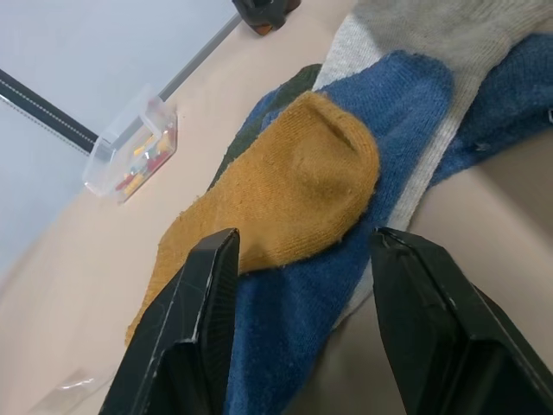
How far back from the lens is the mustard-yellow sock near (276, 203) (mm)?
128
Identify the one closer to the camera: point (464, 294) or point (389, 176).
point (464, 294)
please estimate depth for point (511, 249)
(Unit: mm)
93
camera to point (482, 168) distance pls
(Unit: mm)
110
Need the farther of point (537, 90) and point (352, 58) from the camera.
point (352, 58)
